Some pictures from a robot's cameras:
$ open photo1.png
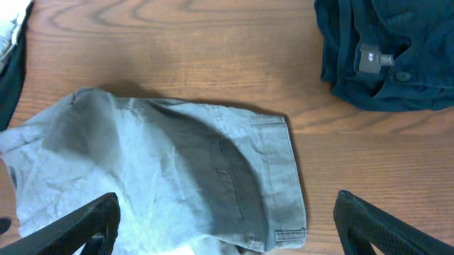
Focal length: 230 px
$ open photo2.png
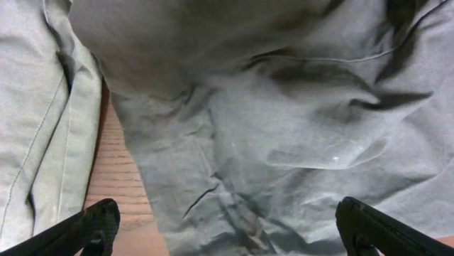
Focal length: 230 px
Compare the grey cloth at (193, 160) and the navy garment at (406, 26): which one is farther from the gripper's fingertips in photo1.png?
navy garment
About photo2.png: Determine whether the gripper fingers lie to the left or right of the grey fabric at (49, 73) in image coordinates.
right
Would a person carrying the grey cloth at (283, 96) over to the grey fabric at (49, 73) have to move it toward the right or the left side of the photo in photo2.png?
left
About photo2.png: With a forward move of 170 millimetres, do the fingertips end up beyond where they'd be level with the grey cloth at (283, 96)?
Yep.
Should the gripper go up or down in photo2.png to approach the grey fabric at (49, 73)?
up
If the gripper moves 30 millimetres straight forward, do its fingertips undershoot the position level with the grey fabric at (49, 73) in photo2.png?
Yep.
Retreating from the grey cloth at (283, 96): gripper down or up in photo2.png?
down
